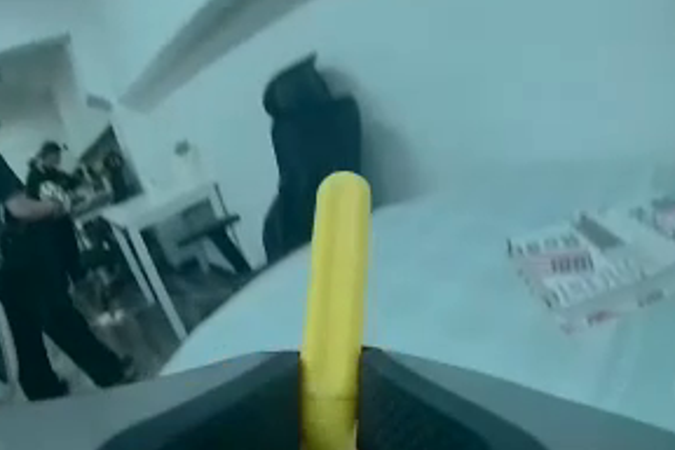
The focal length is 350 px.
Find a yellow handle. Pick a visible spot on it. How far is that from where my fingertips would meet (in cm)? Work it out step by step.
Where the fingertips would meet: at (315, 353), depth ≈ 10.7 cm
Yellow handle: at (343, 205), depth ≈ 11.5 cm
Ahead = object depth - fingertip depth = 11.5 - 10.7 = 0.8 cm
Right of the fingertips ≈ 0.9 cm
Down from the fingertips ≈ -4.7 cm
Total distance = sqrt(ahead^2 + right^2 + down^2) = sqrt(0.8^2 + 0.9^2 + (-4.7)^2) = 4.9 cm
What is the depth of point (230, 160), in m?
1.803
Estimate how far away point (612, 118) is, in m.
0.624
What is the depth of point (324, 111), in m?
1.024
